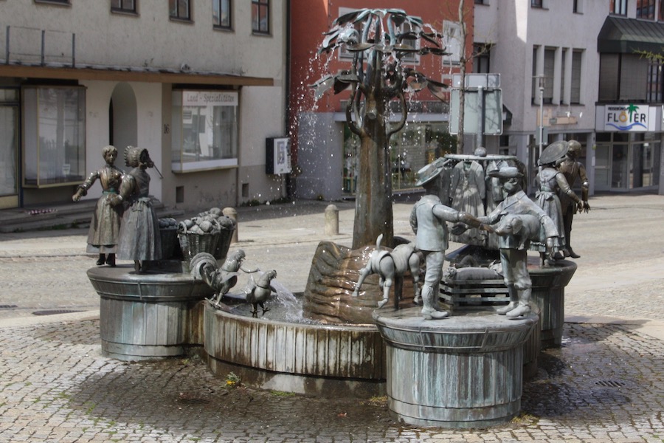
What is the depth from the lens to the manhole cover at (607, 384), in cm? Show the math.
Edges: (595, 383), (624, 383)
Real size parallel to the image plane: about 26.1 cm
Size in the image = 624 - 595 = 29 px
Focal length: about 1110 px
Depth = focal length * real size / size in the image = 1110 * 26.1 / 29 = 999.0 cm
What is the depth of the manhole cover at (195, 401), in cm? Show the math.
Edges: (178, 401), (209, 401)
Real size parallel to the image plane: about 25.4 cm
Size in the image = 209 - 178 = 31 px
Depth = focal length * real size / size in the image = 1110 * 25.4 / 31 = 909.5 cm
